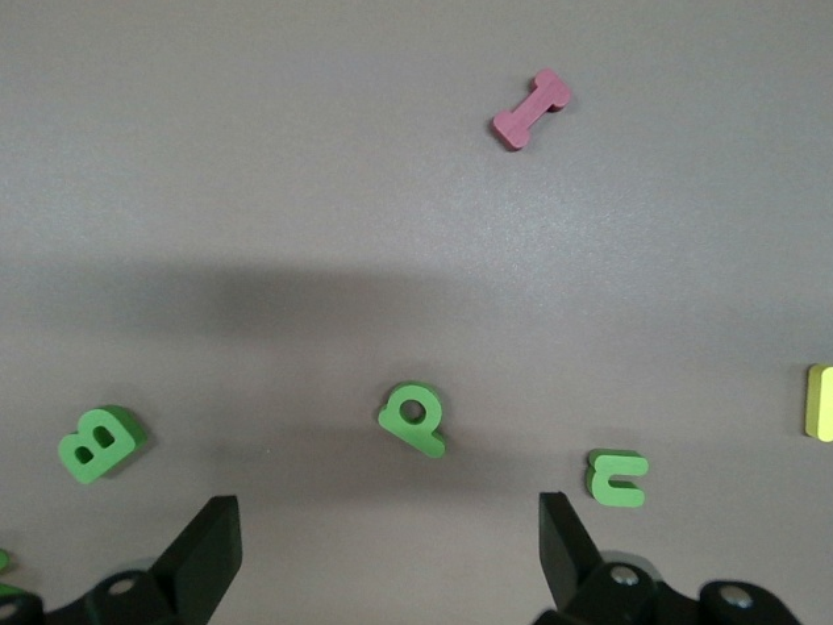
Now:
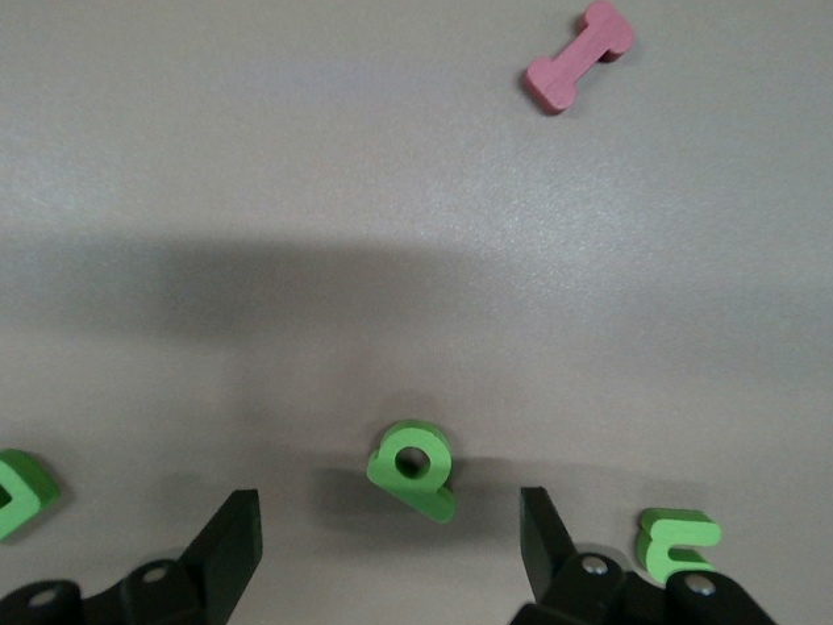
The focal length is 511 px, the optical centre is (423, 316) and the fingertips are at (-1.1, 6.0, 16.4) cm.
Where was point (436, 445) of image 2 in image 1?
[430, 399]
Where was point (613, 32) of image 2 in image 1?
[556, 91]
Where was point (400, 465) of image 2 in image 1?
[403, 413]
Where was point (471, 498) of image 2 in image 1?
[457, 440]
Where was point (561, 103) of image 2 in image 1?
[519, 143]
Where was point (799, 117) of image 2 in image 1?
[698, 150]
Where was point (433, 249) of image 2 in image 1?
[426, 252]
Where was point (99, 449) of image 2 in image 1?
[174, 409]
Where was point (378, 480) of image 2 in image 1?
[387, 426]
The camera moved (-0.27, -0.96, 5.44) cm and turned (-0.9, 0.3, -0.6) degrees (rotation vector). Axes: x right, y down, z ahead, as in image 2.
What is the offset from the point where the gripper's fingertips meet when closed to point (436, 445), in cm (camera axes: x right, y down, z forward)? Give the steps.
Same point in image 1: (430, 399)
Lens distortion: small
Without the rotation = (430, 399) rotated by (0.9, -0.3, 0.6) degrees = (426, 391)
Shift in y = 391 - 445 = -54 px
Pixels from centre = 391 - 316 = 75 px
Depth = (focal length * move down - pixels from centre * move ahead) / shift = (511 * (-0.96) - 75 * 5.44) / (-54) = (-490.56 - 408) / (-54) = -898.56 / (-54) = 16.6 cm
Right of the camera = (x - centre x) * depth / focal length = (436 - 423) * 16.6 / 511 = 0.4 cm
Down from the camera = (y - centre y) * depth / focal length = (445 - 316) * 16.6 / 511 = 4.2 cm
From the fingertips = (right, down, depth) - fingertips = (0.4, 4.2, 16.6) - (-1.1, 6.0, 16.4) = (1.5, -1.8, 0.2) cm
If I closed now, would that point be between the fingertips? maybe
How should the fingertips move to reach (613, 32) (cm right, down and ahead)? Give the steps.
Same point in image 1: (556, 91)
Lens distortion: small
Without the rotation = (556, 91) rotated by (0.9, -0.3, 0.6) degrees = (556, 83)
Shift in x = 556 - 613 = -57 px
Pixels from centre = 556 - 423 = 133 px
Depth = (focal length * move right - pixels from centre * move ahead) / shift = (511 * (-0.27) - 133 * 5.44) / (-57) = (-137.97 - 723.52) / (-57) = -861.49 / (-57) = 15.1 cm
Right of the camera = (x - centre x) * depth / focal length = (613 - 423) * 15.1 / 511 = 5.6 cm
Down from the camera = (y - centre y) * depth / focal length = (32 - 316) * 15.1 / 511 = -8.4 cm
From the fingertips = (right, down, depth) - fingertips = (5.6, -8.4, 15.1) - (-1.1, 6.0, 16.4) = (6.7, -14.4, -1.3) cm
If I closed now, would that point be between the fingertips? no
